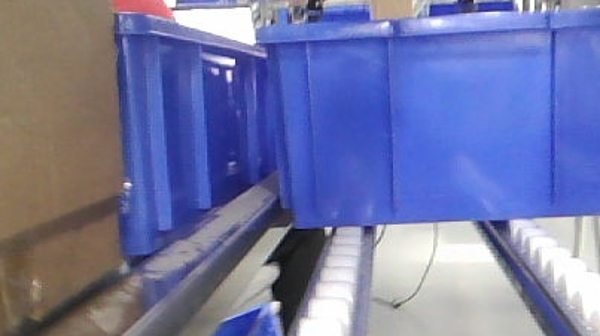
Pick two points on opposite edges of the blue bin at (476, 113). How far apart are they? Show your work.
Physical size ≈ 17.7 cm
Edge pixels: (472, 13), (481, 219)
Apparent size = sqrt((481 - 472)^2 + (219 - 13)^2) = 206 px
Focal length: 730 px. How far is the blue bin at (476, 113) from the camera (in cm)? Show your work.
Depth = focal length * physical size / apparent size = 730 * 17.7 / 206 = 62.7 cm
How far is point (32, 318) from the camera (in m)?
0.368
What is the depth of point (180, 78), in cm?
60.0
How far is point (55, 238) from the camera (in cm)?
39.6
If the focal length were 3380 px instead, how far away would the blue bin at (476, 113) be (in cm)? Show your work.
Depth = focal length * physical size / apparent size = 3380 * 17.7 / 206 = 290.4 cm
